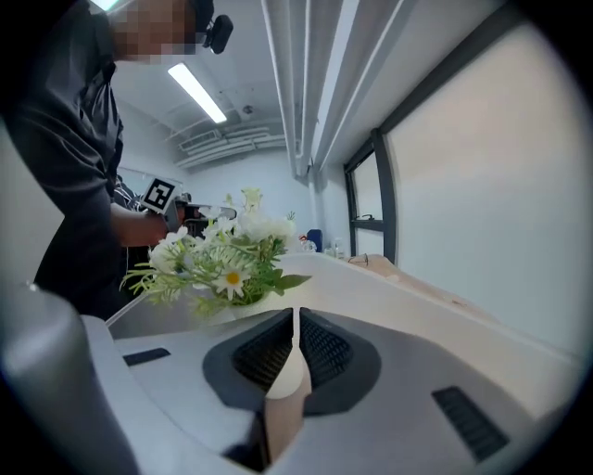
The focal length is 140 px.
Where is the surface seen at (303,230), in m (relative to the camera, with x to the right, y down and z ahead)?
(0.170, -0.203, 2.860)

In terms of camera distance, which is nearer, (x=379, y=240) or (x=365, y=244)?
(x=379, y=240)

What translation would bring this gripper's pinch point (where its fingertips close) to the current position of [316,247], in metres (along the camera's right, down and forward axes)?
(0.363, 0.061, 2.227)

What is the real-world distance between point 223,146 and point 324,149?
79.85 inches

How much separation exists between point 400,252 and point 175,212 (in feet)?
4.51

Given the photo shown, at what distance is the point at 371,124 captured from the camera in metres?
0.87

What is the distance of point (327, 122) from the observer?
3.785ft

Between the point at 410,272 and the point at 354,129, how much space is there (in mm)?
1251

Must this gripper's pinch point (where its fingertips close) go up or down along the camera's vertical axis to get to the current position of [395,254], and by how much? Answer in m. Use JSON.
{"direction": "down", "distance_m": 0.070}

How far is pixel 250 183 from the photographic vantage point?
2.80m

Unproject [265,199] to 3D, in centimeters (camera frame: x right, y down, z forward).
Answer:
(-61.8, -84.3, 282.6)

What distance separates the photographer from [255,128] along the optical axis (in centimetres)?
225.1

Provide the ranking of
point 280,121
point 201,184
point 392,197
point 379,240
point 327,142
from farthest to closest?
point 201,184 → point 280,121 → point 327,142 → point 379,240 → point 392,197

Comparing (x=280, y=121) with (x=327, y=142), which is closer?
(x=327, y=142)

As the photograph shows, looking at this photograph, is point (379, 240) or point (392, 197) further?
point (379, 240)

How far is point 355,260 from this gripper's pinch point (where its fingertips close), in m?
0.78

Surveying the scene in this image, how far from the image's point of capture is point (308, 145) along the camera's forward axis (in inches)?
60.89

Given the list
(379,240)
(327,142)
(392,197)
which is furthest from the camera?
(327,142)

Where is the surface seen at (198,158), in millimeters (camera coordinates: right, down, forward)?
(-2036, -1739, 2378)

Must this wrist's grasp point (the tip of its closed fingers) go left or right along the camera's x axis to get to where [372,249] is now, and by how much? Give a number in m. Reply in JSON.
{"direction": "right", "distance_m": 0.896}

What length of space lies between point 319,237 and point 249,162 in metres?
2.18

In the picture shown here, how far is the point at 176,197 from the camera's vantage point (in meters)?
0.22

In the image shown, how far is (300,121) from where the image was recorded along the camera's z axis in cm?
216.8

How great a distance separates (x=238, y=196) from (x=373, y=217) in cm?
261.9

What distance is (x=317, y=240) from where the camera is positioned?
232.2 cm

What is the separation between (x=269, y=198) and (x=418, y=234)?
2592 mm

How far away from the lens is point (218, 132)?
2054mm
